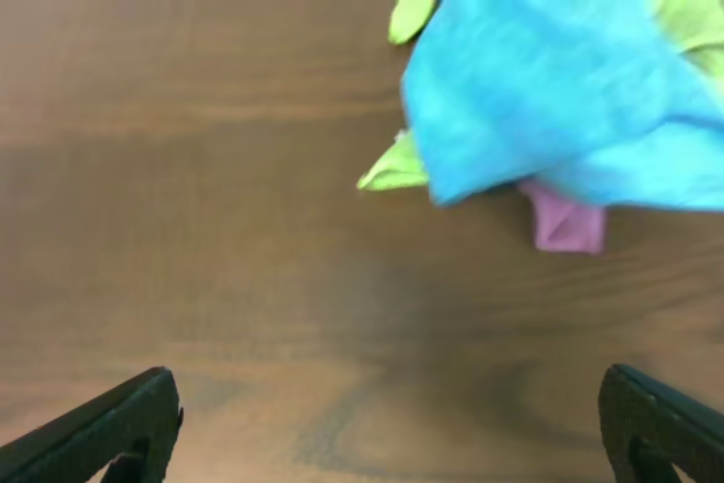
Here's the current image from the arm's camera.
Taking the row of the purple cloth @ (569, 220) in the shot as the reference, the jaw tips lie below it.
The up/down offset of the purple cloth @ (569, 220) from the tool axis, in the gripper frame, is 1 in down.
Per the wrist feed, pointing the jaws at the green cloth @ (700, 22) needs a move up.
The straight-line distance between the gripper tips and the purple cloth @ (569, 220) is 8 in.
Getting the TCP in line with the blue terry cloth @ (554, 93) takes 4 in right and 2 in up.
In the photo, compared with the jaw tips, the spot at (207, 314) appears higher.
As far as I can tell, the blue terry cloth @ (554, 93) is 9 in from the camera.
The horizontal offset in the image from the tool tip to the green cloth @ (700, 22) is 7 in right.
